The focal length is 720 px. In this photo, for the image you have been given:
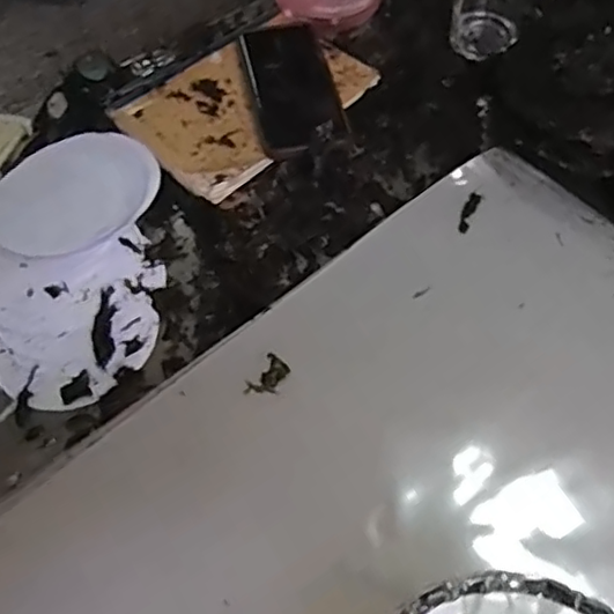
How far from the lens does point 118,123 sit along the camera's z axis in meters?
0.631

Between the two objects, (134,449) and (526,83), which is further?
(526,83)

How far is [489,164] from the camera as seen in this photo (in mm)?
575

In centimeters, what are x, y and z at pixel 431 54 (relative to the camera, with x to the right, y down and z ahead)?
(12.1, -24.4, 67.3)

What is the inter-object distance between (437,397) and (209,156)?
0.279 m

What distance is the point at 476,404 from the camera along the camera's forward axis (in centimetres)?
48.0

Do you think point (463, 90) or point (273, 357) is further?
point (463, 90)

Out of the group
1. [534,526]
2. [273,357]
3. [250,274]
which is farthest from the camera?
[250,274]

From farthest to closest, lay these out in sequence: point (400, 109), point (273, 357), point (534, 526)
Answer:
point (400, 109) → point (273, 357) → point (534, 526)

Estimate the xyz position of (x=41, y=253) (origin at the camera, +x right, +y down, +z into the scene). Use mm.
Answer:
(-206, -42, 562)

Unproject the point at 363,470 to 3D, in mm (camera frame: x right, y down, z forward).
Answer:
(36, 102, 467)

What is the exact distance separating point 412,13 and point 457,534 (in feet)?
1.672

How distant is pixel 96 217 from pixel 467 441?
328 mm

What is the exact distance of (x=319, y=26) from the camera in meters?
0.687

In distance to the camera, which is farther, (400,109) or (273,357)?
(400,109)

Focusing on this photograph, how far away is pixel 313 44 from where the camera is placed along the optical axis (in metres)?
0.661

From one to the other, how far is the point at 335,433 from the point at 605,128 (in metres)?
0.312

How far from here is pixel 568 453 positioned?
465mm

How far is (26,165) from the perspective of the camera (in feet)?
2.019

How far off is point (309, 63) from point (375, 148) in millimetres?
112

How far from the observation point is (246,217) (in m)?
0.589

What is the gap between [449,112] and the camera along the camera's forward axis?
0.626 meters

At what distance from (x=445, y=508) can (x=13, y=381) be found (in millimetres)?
313
